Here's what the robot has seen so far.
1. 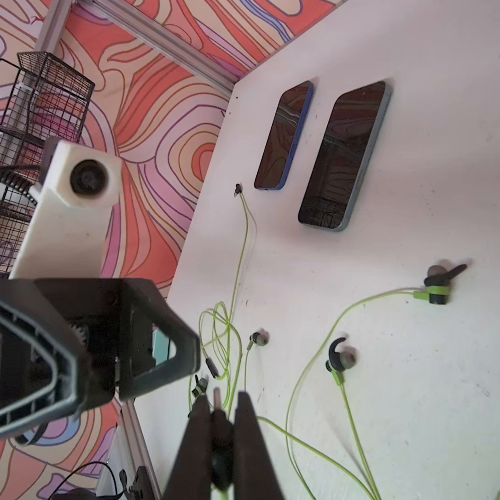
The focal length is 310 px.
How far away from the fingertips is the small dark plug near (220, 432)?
1.7 centimetres
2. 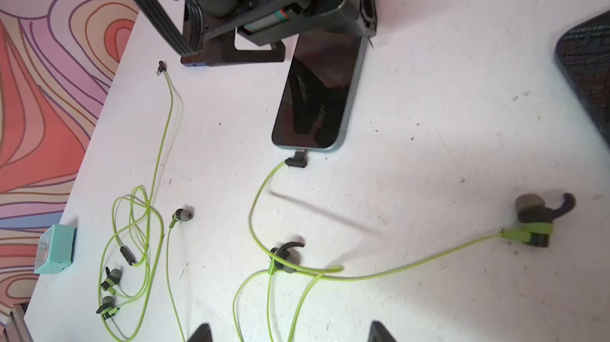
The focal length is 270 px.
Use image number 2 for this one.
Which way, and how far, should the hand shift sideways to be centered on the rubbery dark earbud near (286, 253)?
left 0.6 centimetres
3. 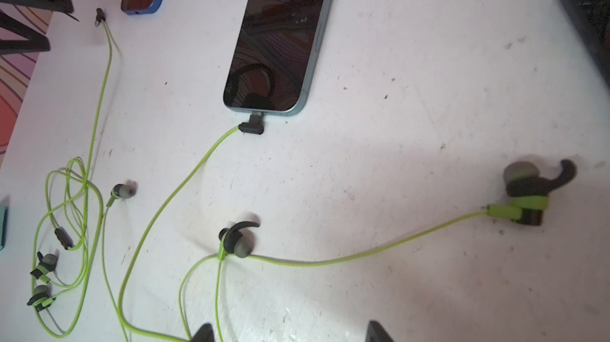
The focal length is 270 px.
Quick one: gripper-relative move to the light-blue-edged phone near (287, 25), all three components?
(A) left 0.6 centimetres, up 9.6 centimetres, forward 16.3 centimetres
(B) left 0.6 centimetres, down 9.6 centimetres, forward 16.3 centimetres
A
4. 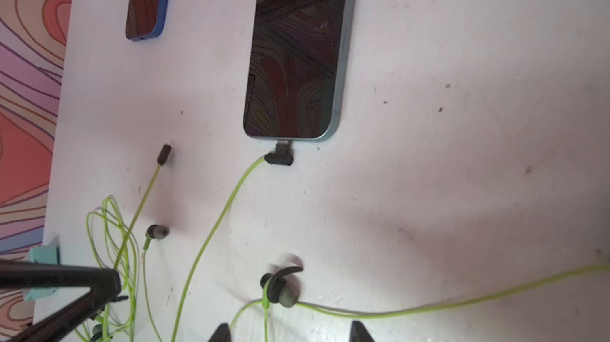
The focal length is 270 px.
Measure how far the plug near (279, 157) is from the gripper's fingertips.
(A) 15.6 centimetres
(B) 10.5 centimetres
B
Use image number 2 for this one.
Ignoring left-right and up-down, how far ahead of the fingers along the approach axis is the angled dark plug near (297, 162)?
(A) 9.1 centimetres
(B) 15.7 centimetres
B
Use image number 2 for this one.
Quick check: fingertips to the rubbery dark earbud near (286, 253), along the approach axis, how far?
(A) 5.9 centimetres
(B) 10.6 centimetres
B
